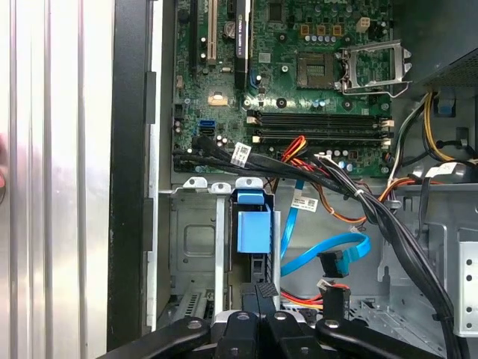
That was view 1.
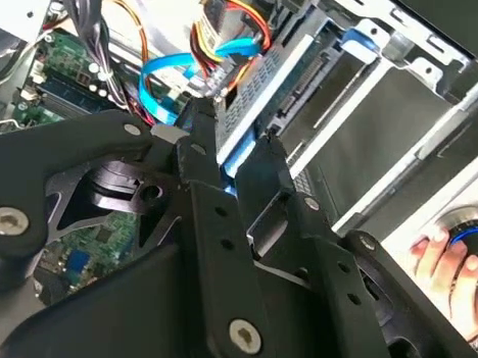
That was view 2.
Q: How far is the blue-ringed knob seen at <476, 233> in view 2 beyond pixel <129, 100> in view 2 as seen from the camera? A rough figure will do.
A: 145 mm
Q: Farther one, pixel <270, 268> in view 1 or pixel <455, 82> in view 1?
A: pixel <455, 82> in view 1
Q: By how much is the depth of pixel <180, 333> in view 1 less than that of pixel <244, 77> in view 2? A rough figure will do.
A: 185 mm
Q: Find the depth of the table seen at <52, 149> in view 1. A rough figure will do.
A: 347 mm
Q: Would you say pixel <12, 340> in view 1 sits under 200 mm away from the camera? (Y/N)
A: N
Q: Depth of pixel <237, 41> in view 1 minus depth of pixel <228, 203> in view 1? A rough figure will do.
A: 68 mm
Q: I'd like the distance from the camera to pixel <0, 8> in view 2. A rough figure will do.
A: 174 mm
